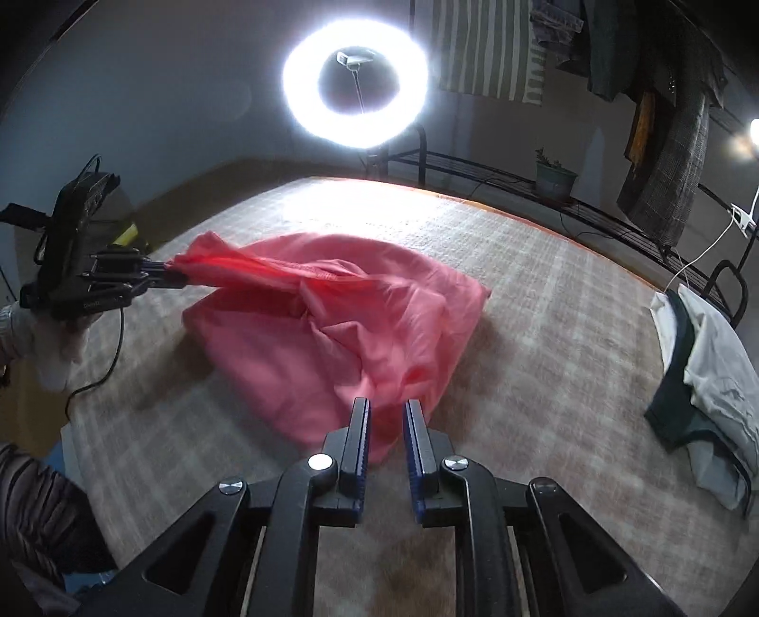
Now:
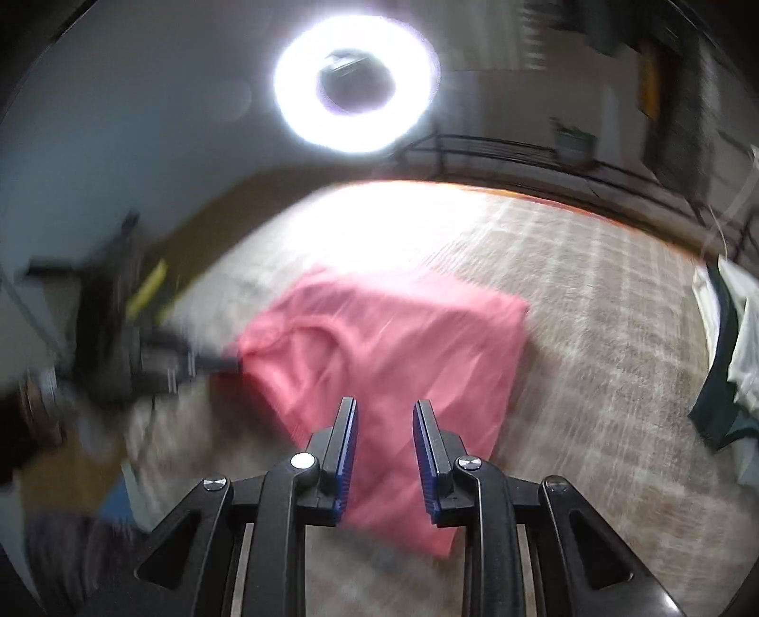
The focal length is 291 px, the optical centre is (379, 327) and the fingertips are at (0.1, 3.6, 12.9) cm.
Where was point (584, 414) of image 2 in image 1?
[538, 398]
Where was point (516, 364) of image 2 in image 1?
[472, 343]
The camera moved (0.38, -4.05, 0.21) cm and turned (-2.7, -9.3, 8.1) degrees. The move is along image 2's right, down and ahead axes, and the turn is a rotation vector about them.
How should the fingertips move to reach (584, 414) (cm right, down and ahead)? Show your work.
Match in image 1: (538, 398)
Lens distortion: too large to triangulate
Depth by eye ≈ 17.6 cm
Right of the camera ≈ 15.8 cm
Down from the camera ≈ 6.7 cm
Offset = (right, down, depth) - fingertips = (15.8, 6.7, 17.6) - (0.1, 3.6, 12.9) = (15.7, 3.1, 4.7) cm
Would closing now pinch that exact spot? no
